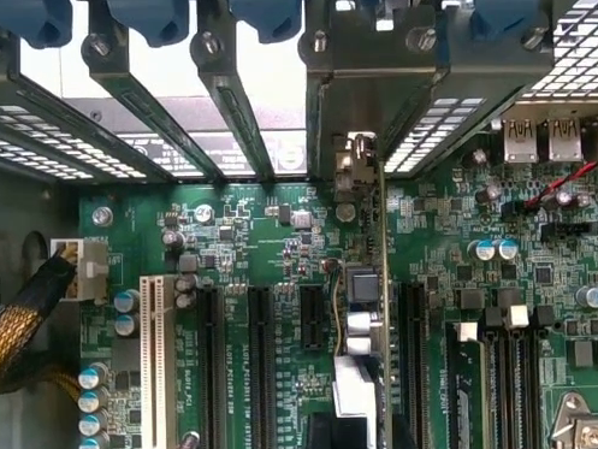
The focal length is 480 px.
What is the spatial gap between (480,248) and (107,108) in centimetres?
16.4

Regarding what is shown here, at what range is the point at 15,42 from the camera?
0.300ft

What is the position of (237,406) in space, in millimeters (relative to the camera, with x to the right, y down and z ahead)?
(-25, 75, 191)

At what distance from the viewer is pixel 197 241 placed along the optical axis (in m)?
0.198

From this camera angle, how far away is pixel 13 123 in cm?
11.9

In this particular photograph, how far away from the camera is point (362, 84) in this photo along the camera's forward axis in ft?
0.315

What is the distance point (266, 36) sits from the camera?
0.086 meters

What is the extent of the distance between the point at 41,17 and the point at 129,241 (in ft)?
0.414

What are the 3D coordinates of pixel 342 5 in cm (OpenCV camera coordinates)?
(0.8, -4.1, 9.0)

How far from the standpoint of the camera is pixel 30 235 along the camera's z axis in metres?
0.179

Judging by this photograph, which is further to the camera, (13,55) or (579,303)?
(579,303)

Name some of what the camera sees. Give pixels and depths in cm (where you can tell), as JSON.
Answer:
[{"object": "gpu", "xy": [359, 354]}, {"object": "gold-braided cable sleeve", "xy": [9, 336]}, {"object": "large green motherboard", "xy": [502, 318], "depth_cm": 17.9}]

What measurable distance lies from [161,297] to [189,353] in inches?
1.11

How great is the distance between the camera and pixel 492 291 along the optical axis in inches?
7.58

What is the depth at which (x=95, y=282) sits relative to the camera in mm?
184

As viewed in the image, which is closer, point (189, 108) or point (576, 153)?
point (576, 153)

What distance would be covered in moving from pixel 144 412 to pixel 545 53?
6.85 inches
